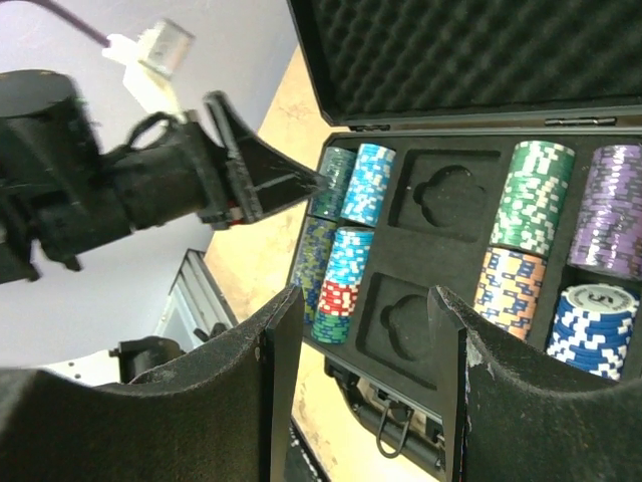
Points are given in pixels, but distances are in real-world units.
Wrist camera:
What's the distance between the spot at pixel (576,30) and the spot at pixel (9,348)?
87 centimeters

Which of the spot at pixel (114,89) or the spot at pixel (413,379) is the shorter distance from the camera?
the spot at pixel (413,379)

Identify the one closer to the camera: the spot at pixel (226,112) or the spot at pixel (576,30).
the spot at pixel (576,30)

